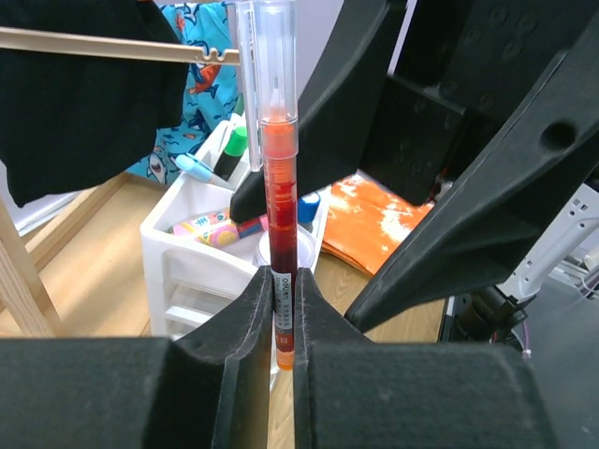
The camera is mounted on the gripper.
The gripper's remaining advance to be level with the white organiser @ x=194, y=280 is 0.120 m.
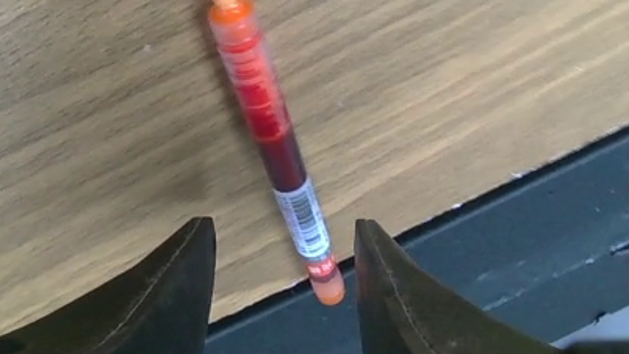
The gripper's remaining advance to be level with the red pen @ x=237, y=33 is 0.014 m.
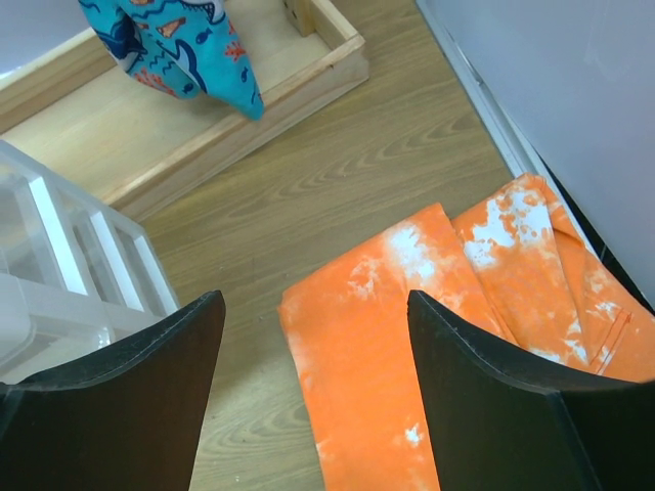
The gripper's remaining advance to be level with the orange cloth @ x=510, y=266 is 0.118 m.
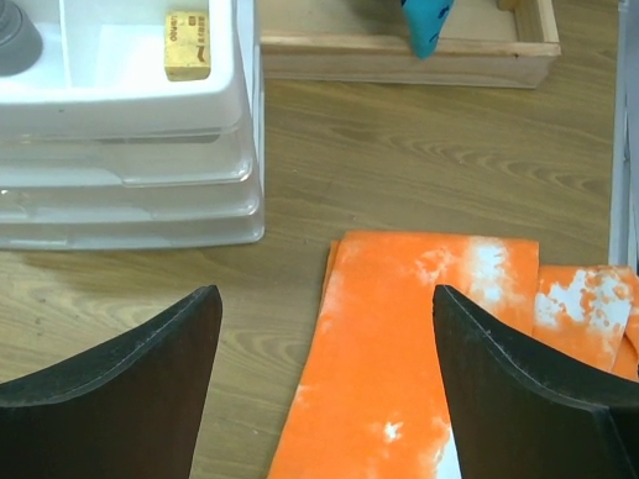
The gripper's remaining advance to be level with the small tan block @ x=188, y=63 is 0.126 m.
